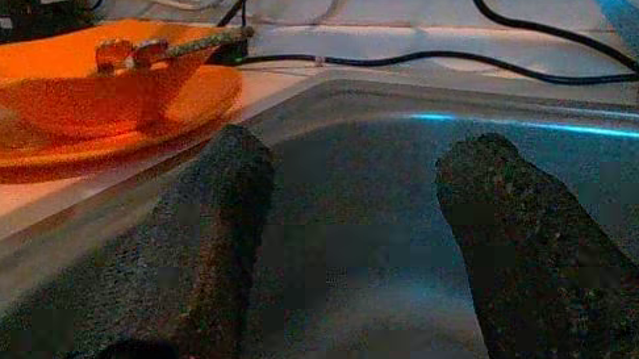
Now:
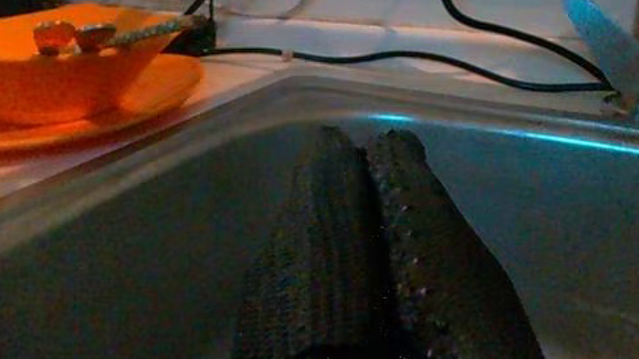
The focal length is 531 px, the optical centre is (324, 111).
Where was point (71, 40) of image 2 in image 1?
[128, 56]
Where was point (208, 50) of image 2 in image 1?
[241, 59]
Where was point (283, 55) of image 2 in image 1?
[315, 61]
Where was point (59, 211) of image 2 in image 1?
[126, 217]
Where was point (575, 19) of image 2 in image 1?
[607, 12]
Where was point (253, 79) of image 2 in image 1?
[289, 85]
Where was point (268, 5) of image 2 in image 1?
[298, 13]
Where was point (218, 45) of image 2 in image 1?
[251, 54]
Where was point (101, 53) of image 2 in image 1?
[153, 67]
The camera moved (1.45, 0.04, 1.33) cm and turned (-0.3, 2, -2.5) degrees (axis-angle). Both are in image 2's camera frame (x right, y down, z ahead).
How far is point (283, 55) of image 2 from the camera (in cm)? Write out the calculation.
Same point in image 1: (315, 61)
Lens distortion: small
Without the rotation = (315, 61) rotated by (0.3, -2, 2.5) degrees = (299, 57)
Disparity in x = 299 - 283 = 16 px
Pixels from centre = 299 - 324 = -25 px
Depth = (focal length * move right - pixels from centre * move ahead) / disparity = (531 * 1.45 - (-25) * 1.33) / 16 = (769.95 - (-33.25)) / 16 = 803.2 / 16 = 50.2 cm
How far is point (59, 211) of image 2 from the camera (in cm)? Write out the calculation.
Same point in image 1: (126, 217)
Lens distortion: small
Without the rotation = (126, 217) rotated by (0.3, -2, 2.5) degrees = (100, 206)
Disparity in x = 100 - 59 = 41 px
Pixels from centre = 100 - 324 = -224 px
Depth = (focal length * move right - pixels from centre * move ahead) / disparity = (531 * 1.45 - (-224) * 1.33) / 41 = (769.95 - (-297.92)) / 41 = 1067.87 / 41 = 26.0 cm
